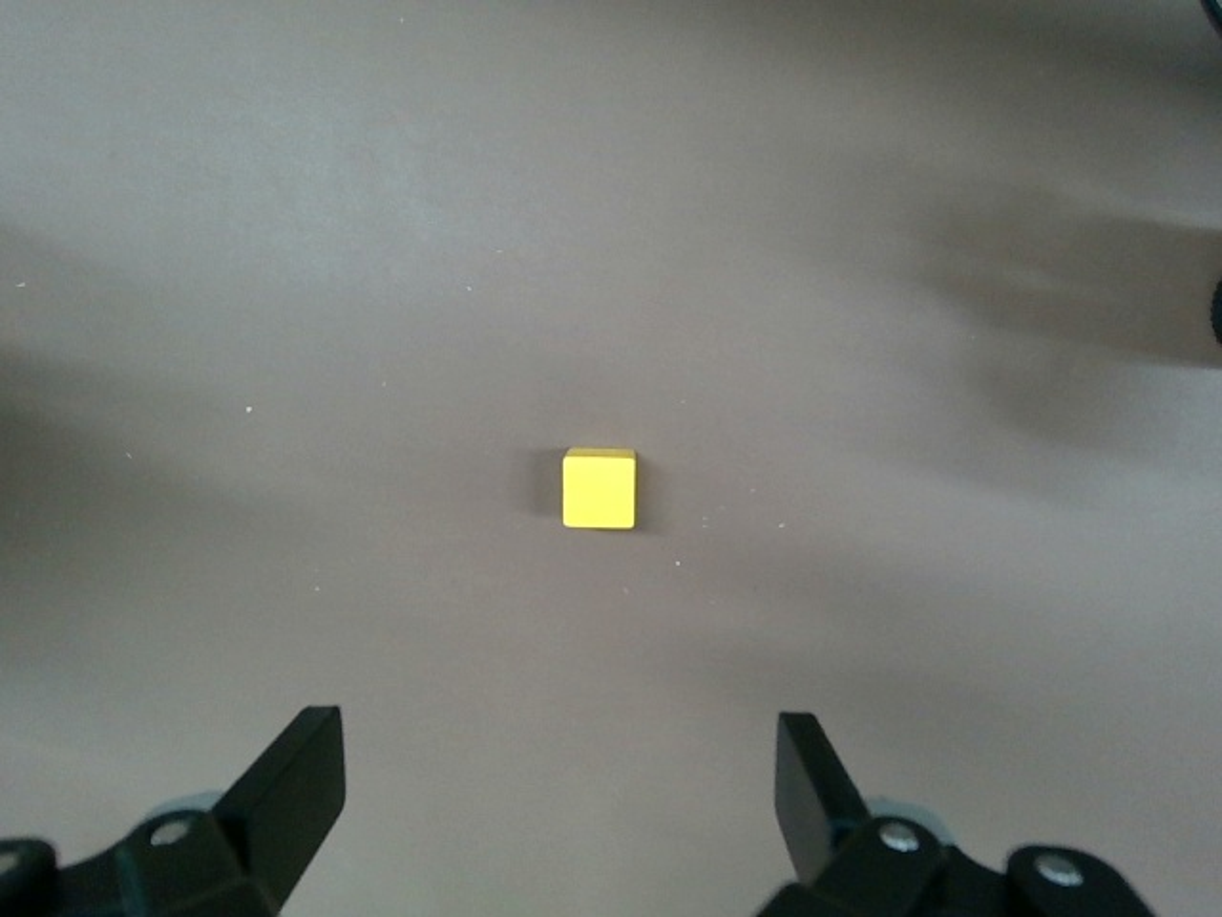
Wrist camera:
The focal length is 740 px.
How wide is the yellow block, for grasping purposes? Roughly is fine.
About 5 centimetres.
